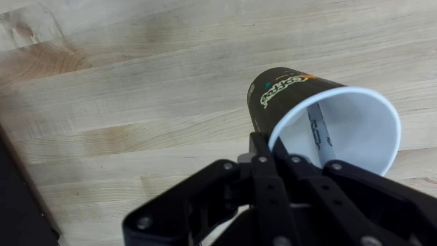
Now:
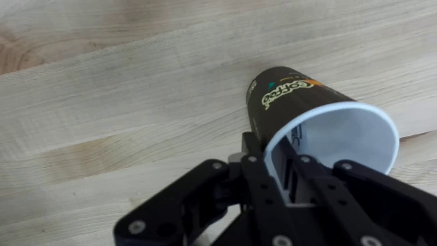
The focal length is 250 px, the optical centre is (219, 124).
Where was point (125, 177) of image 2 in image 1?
[138, 158]
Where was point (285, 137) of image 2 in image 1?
moved
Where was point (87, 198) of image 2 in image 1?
[110, 171]
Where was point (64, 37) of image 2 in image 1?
[106, 50]
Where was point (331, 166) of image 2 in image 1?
moved
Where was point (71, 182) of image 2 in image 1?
[100, 157]
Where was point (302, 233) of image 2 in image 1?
on the gripper
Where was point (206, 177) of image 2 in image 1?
on the gripper
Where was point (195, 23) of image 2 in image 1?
[194, 45]
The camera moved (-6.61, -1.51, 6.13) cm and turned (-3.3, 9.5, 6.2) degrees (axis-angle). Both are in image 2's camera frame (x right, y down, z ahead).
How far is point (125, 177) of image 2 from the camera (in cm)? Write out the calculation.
In image 1: (138, 158)
Lens distortion: small
Corrected for the turn = (138, 158) rotated by (3.3, -9.5, -6.2) degrees = (94, 157)
Disparity in x = 94 − 125 = -31 px
Pixels from centre = 94 − 219 = -125 px
Depth = (focal length × move right − pixels from centre × move ahead) / disparity = (250 × (-6.61) − (-125) × 6.13) / (-31) = (-1652.5 − (-766.25)) / (-31) = -886.25 / (-31) = 28.6 cm
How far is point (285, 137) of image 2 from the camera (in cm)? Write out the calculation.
In image 1: it moved, so can't triangulate
Depth by eye ≈ 15.6 cm
